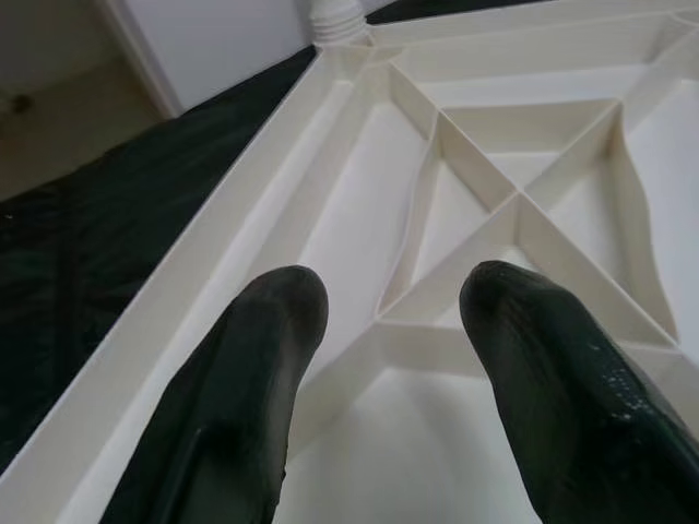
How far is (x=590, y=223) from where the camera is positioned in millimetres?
189

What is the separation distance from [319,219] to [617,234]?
139 mm

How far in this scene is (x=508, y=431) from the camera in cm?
8.3

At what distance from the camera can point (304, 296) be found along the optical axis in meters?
0.090

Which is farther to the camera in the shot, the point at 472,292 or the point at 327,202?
the point at 327,202

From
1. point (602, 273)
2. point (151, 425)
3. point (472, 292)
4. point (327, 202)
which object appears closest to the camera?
point (151, 425)

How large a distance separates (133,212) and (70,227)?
64mm

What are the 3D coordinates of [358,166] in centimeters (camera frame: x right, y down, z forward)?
(0.3, -5.7, 26.6)

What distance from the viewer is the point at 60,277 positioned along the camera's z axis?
31.0 centimetres

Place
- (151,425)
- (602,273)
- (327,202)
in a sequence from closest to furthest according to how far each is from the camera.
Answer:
(151,425), (602,273), (327,202)

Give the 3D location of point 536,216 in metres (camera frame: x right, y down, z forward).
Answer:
(0.072, -0.018, 0.173)

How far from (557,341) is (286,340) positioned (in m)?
0.042

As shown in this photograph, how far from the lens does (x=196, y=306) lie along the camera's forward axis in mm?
214

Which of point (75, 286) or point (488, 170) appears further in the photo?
point (75, 286)

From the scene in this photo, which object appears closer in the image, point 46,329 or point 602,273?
point 602,273

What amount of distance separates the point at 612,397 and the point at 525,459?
0.079 feet

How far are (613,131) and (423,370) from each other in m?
0.148

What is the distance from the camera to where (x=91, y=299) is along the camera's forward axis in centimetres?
27.5

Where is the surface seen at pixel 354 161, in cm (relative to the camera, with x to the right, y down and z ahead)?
(0.0, -6.2, 27.2)

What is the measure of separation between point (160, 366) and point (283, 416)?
0.139 m

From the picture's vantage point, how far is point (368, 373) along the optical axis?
161 mm

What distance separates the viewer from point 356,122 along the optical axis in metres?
0.294

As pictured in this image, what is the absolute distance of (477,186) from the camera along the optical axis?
0.213 meters
